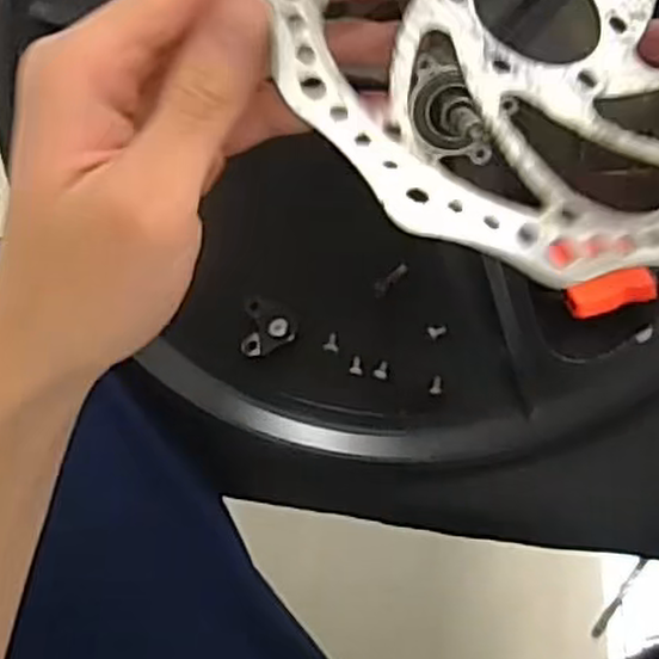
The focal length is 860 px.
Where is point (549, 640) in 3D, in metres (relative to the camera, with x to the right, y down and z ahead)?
(0.203, 0.284, 0.842)

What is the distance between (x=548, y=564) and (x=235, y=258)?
1.616ft

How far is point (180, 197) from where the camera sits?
202 mm

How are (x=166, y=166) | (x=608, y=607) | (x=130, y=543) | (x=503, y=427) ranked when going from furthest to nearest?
(x=608, y=607) > (x=503, y=427) > (x=130, y=543) > (x=166, y=166)

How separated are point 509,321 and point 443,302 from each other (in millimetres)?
67

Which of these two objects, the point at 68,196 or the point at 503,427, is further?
the point at 503,427

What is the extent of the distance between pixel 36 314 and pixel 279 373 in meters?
0.299

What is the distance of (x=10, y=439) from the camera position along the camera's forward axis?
0.775ft

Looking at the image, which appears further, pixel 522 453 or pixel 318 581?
pixel 318 581

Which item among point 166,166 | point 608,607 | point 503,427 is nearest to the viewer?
point 166,166

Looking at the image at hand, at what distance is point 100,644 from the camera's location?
0.431 m

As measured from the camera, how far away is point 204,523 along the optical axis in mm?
462

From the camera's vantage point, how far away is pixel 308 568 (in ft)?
2.991

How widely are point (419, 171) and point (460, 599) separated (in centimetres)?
72.7

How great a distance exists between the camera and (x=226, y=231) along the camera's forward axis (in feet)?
1.753

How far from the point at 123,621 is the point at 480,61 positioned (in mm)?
333

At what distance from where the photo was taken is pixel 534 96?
0.715 ft

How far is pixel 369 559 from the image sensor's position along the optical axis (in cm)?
88.9

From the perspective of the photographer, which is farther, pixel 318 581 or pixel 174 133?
pixel 318 581

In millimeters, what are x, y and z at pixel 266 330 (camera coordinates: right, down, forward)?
(-38, -1, 525)

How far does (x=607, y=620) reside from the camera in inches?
33.93

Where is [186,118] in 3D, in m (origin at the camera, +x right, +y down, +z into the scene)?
(-0.035, -0.051, 0.204)

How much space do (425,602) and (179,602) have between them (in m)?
0.469
